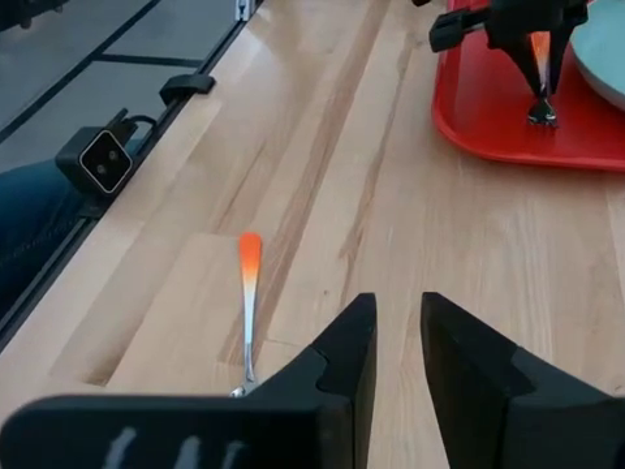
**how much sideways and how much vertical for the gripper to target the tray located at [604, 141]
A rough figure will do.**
Right: 208 mm, up: 6 mm

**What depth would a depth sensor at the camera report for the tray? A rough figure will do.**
Around 368 mm

